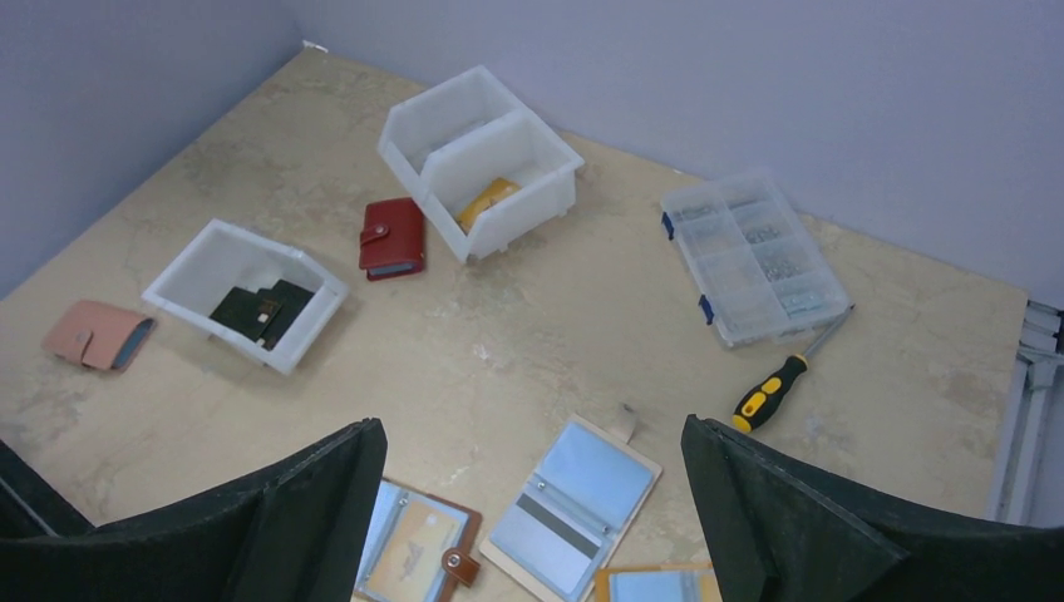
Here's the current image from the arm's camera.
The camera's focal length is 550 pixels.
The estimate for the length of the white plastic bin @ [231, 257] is 190 mm.
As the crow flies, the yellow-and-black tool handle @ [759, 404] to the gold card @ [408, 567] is 362 mm.
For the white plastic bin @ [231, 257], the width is 124 mm.
